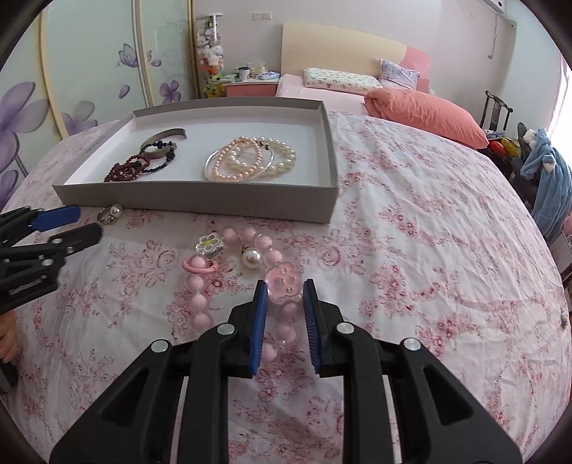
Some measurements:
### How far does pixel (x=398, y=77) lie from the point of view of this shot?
About 144.5 cm.

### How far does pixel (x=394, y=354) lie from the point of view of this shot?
About 6.5 cm.

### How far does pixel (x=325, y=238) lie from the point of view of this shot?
About 15.5 cm.

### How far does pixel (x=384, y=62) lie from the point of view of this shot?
About 140.5 cm.

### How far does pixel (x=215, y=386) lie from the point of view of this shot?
About 4.9 cm.

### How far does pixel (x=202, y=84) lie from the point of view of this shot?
About 168.4 cm.

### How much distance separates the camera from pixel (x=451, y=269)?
I'd estimate 13.9 cm.

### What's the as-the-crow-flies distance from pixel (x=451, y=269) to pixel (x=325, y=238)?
Around 11.0 cm.

